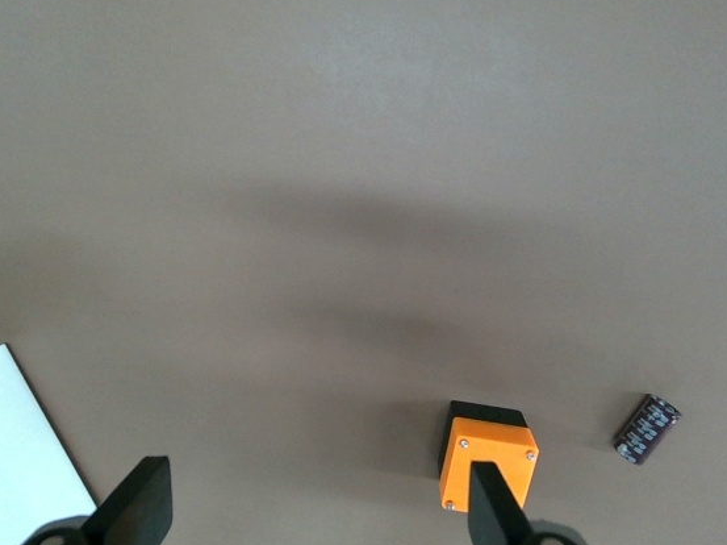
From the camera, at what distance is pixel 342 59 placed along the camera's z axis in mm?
419

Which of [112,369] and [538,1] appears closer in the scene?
[538,1]

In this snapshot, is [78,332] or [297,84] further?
[78,332]

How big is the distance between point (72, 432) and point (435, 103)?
1.638 feet

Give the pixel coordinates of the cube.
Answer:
[489, 454]

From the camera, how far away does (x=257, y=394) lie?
50.7 centimetres

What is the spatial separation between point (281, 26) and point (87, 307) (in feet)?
1.054

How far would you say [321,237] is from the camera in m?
0.459

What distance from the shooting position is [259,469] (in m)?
0.531

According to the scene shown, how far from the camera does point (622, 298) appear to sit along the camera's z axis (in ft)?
1.488

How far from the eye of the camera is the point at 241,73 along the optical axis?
1.400 feet

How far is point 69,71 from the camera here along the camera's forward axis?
17.20 inches

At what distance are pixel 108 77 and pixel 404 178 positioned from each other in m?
0.268

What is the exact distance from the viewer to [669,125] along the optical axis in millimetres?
413

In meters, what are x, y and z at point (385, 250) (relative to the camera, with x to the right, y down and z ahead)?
(0.020, -0.019, 0.458)

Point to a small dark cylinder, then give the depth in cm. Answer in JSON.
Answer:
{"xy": [646, 428], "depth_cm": 46.2}

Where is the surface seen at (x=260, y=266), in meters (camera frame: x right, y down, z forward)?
(-0.095, -0.005, 0.471)

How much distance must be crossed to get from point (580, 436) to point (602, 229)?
0.670 ft

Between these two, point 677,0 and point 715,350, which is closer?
point 677,0
